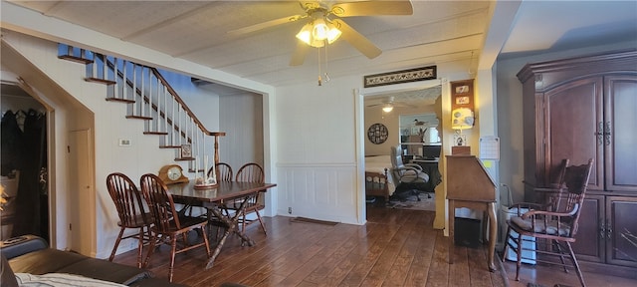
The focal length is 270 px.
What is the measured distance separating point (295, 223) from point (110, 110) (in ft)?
8.98

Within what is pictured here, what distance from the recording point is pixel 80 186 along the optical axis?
304 cm

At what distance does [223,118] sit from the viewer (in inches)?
205

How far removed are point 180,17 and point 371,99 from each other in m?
4.83

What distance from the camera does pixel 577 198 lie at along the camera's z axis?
7.34 ft

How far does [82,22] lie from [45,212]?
2.74 m

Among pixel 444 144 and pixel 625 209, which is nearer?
pixel 625 209

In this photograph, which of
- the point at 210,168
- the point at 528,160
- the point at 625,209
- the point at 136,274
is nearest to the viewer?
the point at 136,274

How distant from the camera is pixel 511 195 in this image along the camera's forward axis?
3.17 m

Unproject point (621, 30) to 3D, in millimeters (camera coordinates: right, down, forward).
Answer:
(2773, -1034, 2463)

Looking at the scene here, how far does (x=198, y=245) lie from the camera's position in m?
2.59

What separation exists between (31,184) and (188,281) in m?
3.09

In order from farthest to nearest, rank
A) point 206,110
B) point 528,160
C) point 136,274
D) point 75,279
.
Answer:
point 206,110, point 528,160, point 136,274, point 75,279

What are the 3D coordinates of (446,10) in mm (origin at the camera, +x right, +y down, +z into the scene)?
(991, -1030, 2086)

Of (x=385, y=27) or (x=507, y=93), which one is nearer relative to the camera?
(x=385, y=27)

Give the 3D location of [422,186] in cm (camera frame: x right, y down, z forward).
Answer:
(243, 101, 630)

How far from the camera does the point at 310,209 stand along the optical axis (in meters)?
4.36

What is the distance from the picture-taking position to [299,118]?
447 centimetres

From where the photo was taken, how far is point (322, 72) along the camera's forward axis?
12.5 feet

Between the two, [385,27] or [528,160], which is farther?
[528,160]

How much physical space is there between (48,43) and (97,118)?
2.53 feet

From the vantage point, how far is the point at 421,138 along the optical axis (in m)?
7.94

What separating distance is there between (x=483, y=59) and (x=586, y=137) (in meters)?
1.17
